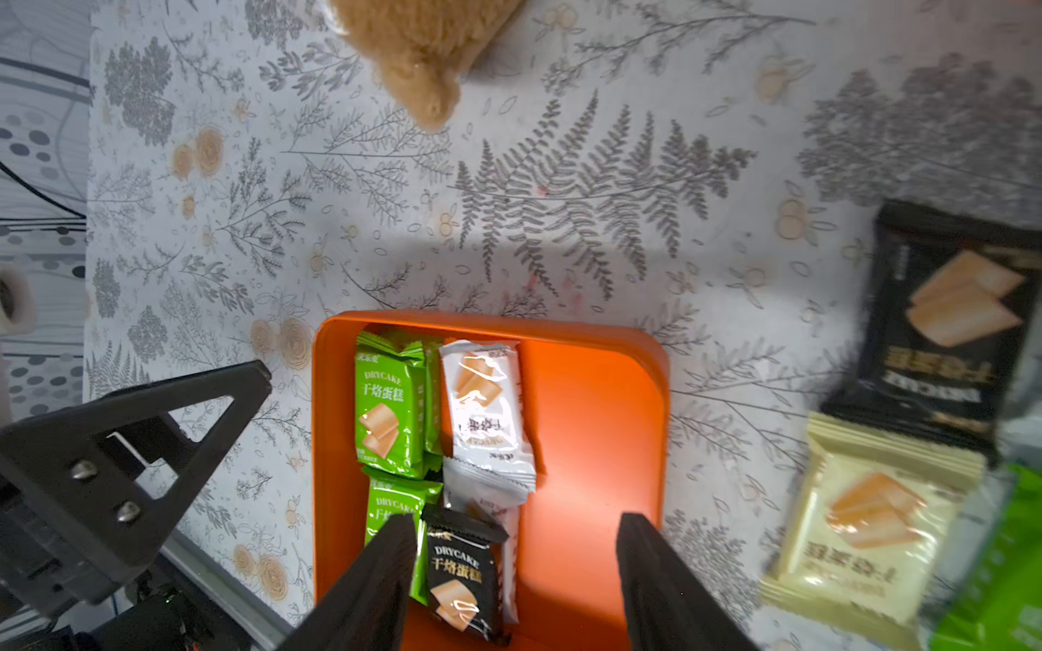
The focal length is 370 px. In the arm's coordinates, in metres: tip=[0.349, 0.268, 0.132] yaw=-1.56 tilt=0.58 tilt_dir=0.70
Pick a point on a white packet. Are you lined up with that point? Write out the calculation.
White packet: at (483, 369)
Going straight down, the gripper lands at: (597, 419)
Offset right in the image ≈ -0.060 m
Offset up in the image ≈ 0.025 m
Image right, in the arm's axes = (cos(yaw), sin(yaw)) = (cos(-1.56), sin(-1.56)) = (0.011, -1.000)
Image up, in the arm's axes = (-sin(yaw), cos(yaw)) = (1.000, 0.011)
Move = offset right × image right + offset up × image up = -0.060 × (0.011, -1.000) + 0.025 × (1.000, 0.011) = (0.024, 0.060) m
Goal = tip + move = (0.349, 0.268) + (0.024, 0.060) = (0.373, 0.328) m
Distance to move = √(0.024² + 0.060²) = 0.065 m
Lined up (within 0.02 m)? 0.065 ≥ 0.02, so no
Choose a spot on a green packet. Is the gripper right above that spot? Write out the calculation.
Green packet: at (396, 496)
Going straight down, the gripper lands at: (597, 419)
Offset right in the image ≈ -0.115 m
Offset up in the image ≈ -0.049 m
Image right, in the arm's axes = (cos(yaw), sin(yaw)) = (cos(-1.56), sin(-1.56)) = (0.011, -1.000)
Image up, in the arm's axes = (-sin(yaw), cos(yaw)) = (1.000, 0.011)
Move = offset right × image right + offset up × image up = -0.115 × (0.011, -1.000) + (-0.049) × (1.000, 0.011) = (-0.050, 0.114) m
Goal = tip + move = (0.349, 0.268) + (-0.050, 0.114) = (0.299, 0.382) m
Distance to move = √((-0.050)² + 0.114²) = 0.124 m
Lined up (within 0.02 m)? 0.124 ≥ 0.02, so no
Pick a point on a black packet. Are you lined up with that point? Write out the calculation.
Black packet: at (464, 541)
Going straight down, the gripper lands at: (597, 419)
Offset right in the image ≈ -0.065 m
Offset up in the image ≈ -0.061 m
Image right, in the arm's axes = (cos(yaw), sin(yaw)) = (cos(-1.56), sin(-1.56)) = (0.011, -1.000)
Image up, in the arm's axes = (-sin(yaw), cos(yaw)) = (1.000, 0.011)
Move = offset right × image right + offset up × image up = -0.065 × (0.011, -1.000) + (-0.061) × (1.000, 0.011) = (-0.062, 0.064) m
Goal = tip + move = (0.349, 0.268) + (-0.062, 0.064) = (0.287, 0.332) m
Distance to move = √((-0.062)² + 0.064²) = 0.089 m
Lined up (within 0.02 m)? 0.089 ≥ 0.02, so no
